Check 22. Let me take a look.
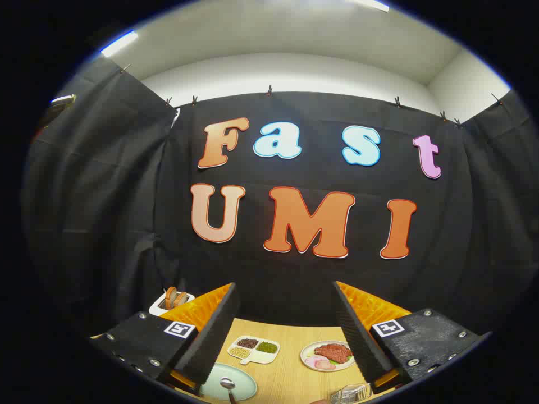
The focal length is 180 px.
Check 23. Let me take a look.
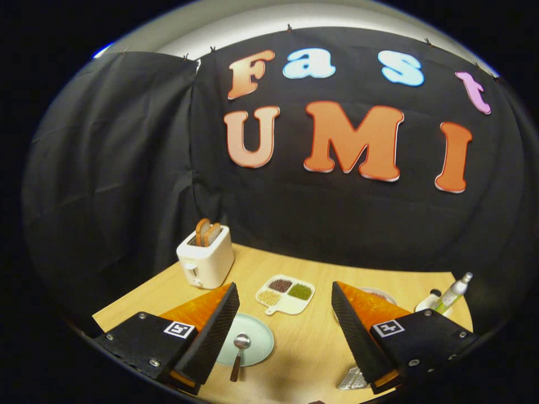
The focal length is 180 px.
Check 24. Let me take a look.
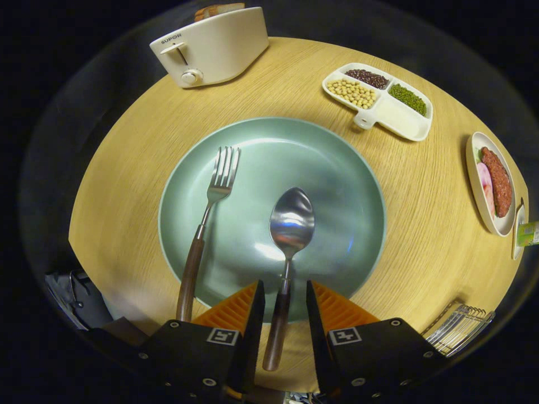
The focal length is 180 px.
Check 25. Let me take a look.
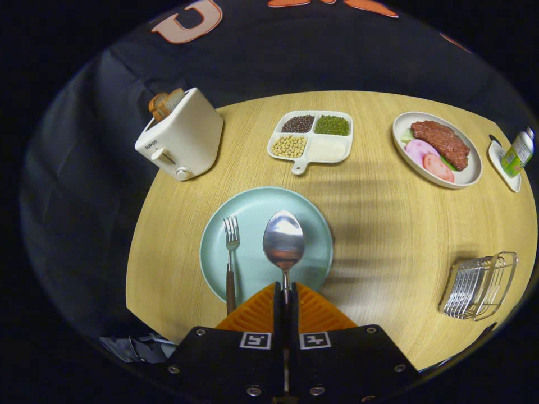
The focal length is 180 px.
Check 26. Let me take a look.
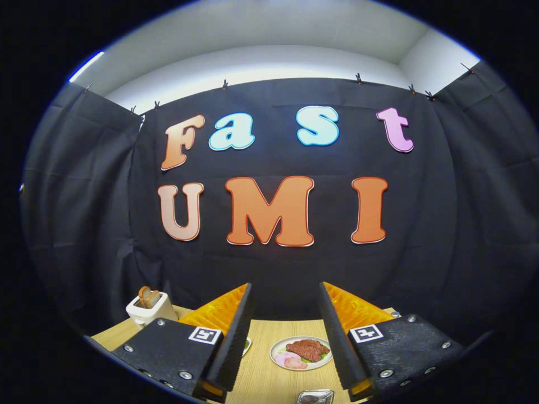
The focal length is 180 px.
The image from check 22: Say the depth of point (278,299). 0.745 meters
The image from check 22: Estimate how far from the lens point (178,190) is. 0.944 meters
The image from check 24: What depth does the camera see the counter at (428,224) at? 0.152 meters
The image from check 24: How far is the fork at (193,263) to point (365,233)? 0.154 meters
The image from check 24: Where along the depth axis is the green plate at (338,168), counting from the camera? 0.166 meters
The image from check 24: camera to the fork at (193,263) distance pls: 0.140 meters
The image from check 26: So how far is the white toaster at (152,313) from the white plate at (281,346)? 0.447 meters
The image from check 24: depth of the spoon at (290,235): 0.157 meters
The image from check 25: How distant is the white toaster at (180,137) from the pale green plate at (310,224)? 0.301 meters
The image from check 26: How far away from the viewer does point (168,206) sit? 0.847 meters
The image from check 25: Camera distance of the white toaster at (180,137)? 0.310 meters
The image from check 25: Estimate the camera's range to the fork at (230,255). 0.273 meters
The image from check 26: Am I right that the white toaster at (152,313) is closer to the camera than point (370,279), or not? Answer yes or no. yes
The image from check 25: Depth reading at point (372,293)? 0.191 meters
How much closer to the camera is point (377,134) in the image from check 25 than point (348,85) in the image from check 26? 0.392 meters
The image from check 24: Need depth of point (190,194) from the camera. 0.183 meters
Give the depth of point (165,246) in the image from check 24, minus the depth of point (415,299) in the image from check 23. -0.218 meters
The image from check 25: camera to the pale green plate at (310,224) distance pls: 0.256 meters
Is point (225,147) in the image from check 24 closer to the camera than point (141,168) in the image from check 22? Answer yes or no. yes
